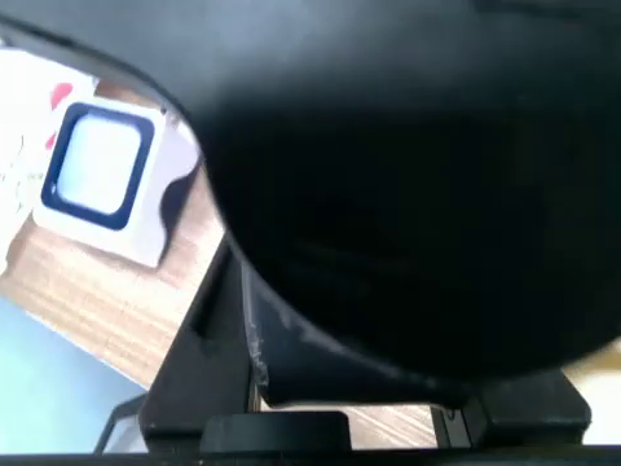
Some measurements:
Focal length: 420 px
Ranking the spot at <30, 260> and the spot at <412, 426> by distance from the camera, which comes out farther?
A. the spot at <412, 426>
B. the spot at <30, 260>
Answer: B
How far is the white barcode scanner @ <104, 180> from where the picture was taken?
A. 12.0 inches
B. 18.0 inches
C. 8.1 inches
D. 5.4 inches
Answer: A
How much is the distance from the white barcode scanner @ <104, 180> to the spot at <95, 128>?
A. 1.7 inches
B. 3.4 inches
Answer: A
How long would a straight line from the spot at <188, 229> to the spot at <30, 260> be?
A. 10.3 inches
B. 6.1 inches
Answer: B
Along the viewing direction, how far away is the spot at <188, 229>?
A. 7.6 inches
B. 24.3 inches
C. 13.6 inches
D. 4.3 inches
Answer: C
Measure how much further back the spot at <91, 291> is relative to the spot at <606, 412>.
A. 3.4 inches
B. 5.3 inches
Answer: A
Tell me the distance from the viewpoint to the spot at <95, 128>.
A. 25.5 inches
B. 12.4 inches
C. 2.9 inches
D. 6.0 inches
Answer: B
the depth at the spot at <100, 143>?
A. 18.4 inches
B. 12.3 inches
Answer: B
